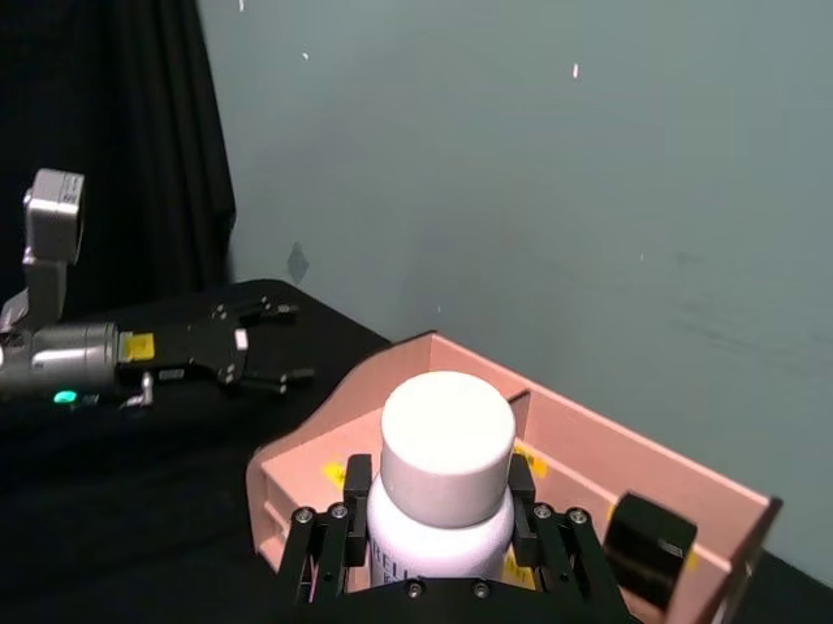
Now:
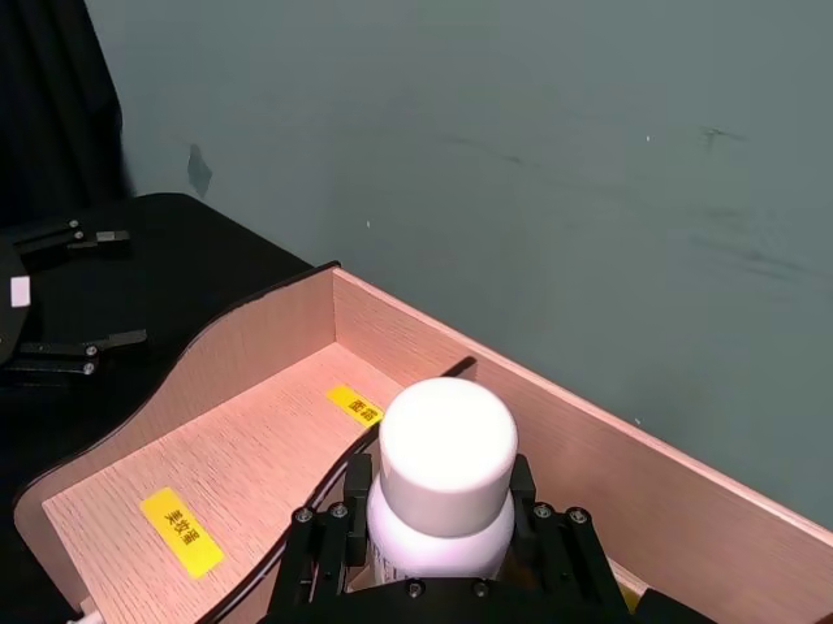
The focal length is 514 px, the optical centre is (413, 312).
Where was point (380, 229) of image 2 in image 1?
[448, 312]
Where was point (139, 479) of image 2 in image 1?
[316, 456]
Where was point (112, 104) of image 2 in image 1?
[230, 210]
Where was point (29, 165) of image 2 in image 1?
[163, 255]
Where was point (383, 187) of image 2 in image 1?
[453, 282]
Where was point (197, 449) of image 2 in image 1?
[348, 442]
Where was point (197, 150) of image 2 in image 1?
[299, 246]
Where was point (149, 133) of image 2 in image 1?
[257, 233]
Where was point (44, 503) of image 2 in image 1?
[262, 465]
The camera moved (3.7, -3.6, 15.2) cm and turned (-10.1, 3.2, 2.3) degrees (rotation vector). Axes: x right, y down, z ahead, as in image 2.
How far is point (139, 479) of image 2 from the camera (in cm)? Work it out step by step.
Same point in image 1: (316, 456)
Lens distortion: small
With the camera's turn undone = (316, 456) rotated by (10.1, -3.2, -2.3) degrees = (294, 367)
Disparity in x = 294 - 139 = 155 px
Pixels from centre = 294 - 413 = -119 px
Depth = (focal length × move right - pixels from centre × move ahead) / disparity = (514 × 3.7 - (-119) × 15.2) / 155 = (1901.8 - (-1808.8)) / 155 = 3710.6 / 155 = 23.9 cm
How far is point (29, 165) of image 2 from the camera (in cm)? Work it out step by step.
Same point in image 1: (163, 255)
Lens distortion: small
With the camera's turn undone = (163, 255) rotated by (10.1, -3.2, -2.3) degrees = (113, 169)
Disparity in x = 113 - 29 = 84 px
Pixels from centre = 113 - 413 = -300 px
Depth = (focal length × move right - pixels from centre × move ahead) / disparity = (514 × 3.7 - (-300) × 15.2) / 84 = (1901.8 - (-4560)) / 84 = 6461.8 / 84 = 76.9 cm
